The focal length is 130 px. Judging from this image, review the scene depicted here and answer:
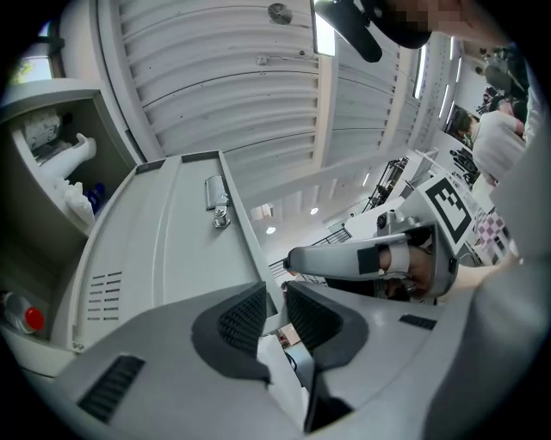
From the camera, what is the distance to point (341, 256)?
86 mm

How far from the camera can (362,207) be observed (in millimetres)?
7090

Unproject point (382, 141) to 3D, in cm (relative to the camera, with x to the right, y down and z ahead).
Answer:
(228.9, -169.4, 207.2)

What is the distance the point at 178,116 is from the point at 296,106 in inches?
47.43

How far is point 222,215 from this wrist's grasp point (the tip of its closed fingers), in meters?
0.102

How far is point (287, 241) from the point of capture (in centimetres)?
659.6

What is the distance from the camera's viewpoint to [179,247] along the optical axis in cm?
13.0

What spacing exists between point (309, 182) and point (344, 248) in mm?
1819

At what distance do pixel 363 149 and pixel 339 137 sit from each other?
2.687 ft

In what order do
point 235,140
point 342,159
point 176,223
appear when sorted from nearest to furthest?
point 176,223, point 235,140, point 342,159

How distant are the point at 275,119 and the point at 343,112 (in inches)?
41.76

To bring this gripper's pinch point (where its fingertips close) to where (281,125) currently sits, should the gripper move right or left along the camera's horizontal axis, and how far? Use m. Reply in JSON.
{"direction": "right", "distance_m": 0.058}

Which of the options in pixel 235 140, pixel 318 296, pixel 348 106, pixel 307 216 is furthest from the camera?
pixel 307 216

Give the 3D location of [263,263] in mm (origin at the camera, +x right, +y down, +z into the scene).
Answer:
(-12, 44, 125)

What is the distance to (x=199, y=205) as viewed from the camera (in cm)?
16.5

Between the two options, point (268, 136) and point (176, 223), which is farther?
point (268, 136)

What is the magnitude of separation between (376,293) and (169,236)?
0.260 metres

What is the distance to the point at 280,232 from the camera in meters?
6.521

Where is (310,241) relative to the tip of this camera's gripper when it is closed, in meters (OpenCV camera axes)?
(1.749, 1.044, 6.396)

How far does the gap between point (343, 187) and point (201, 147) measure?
602.5 centimetres

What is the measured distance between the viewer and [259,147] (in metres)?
1.374

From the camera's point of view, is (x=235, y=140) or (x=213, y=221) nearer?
(x=213, y=221)

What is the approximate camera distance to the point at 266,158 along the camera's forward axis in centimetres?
151.7

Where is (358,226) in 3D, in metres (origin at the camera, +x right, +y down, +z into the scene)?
(4.369, 0.353, 6.222)

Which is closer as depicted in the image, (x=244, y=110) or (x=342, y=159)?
(x=244, y=110)

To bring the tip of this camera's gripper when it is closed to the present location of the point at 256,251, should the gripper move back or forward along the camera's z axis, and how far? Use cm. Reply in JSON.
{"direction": "forward", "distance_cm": 2.2}

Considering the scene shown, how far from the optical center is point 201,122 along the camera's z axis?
946 mm
